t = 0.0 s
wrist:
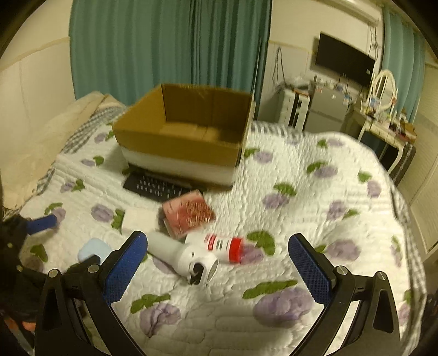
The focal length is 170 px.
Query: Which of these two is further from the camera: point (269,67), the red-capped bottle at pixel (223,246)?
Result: point (269,67)
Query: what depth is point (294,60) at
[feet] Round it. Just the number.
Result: 4
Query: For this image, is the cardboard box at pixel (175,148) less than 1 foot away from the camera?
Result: yes
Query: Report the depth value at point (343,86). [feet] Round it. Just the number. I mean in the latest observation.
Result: 4
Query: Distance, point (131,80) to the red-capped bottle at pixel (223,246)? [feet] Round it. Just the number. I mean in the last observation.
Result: 5
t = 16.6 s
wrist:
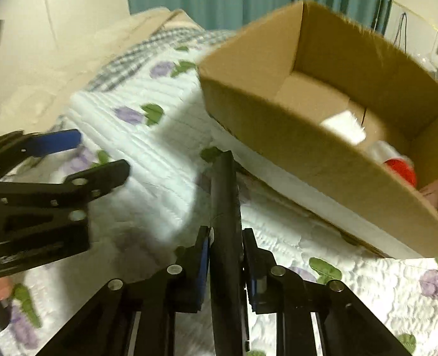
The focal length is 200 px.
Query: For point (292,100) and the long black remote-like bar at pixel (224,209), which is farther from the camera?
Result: point (292,100)
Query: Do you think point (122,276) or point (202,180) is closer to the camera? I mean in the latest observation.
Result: point (122,276)
